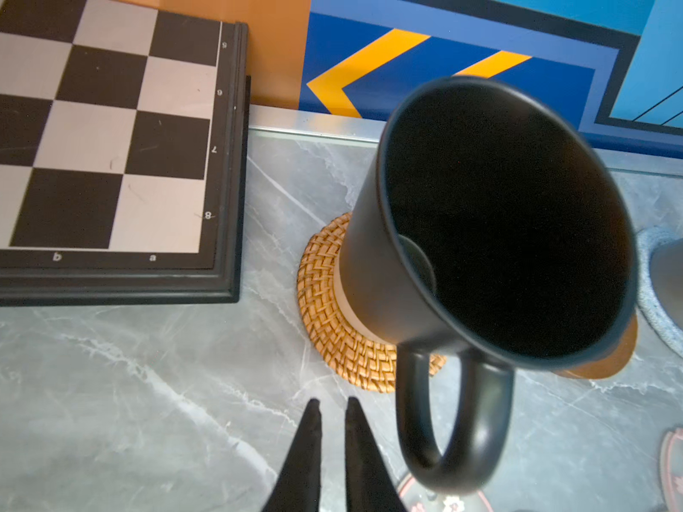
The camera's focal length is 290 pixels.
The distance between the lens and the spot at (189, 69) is 15.8cm.
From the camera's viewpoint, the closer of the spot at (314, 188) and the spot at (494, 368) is the spot at (494, 368).
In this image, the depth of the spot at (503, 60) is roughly 21.5cm.
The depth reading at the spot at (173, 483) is 13.2cm.
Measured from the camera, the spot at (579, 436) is 18.8cm away.
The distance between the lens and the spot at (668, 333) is 22.5cm.
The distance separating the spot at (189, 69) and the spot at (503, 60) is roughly 21.7cm.
